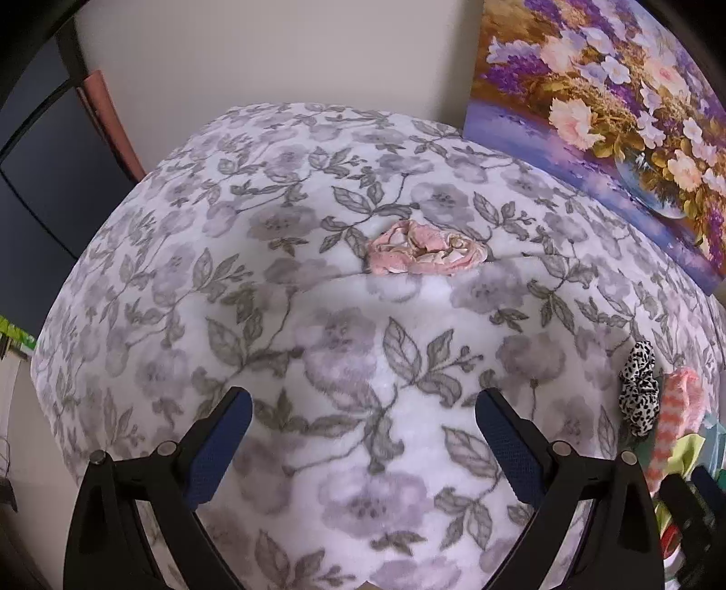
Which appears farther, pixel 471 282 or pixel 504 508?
pixel 471 282

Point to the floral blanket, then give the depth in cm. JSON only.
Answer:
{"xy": [318, 341], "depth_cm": 21.1}

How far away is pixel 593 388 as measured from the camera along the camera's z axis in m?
0.179

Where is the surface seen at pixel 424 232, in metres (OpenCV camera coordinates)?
(0.050, -0.063, 0.210)

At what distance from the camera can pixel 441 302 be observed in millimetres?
221

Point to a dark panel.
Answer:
[41,182]

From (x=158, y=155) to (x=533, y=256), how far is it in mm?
1249

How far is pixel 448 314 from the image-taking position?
21.8 cm

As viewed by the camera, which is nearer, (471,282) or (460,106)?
(471,282)

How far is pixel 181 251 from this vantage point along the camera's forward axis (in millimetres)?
264

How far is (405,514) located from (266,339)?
16.9cm

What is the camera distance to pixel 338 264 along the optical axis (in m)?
0.241

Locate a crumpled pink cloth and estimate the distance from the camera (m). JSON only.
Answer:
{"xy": [424, 248], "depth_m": 0.205}

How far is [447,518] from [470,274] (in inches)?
7.57

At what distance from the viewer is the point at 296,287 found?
8.93 inches

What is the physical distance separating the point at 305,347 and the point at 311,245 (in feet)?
0.326

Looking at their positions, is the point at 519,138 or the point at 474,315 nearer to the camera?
the point at 474,315

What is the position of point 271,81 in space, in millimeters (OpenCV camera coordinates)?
(-182, -465, 395)

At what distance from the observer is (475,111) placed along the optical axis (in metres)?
0.291

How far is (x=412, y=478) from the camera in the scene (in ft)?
0.544
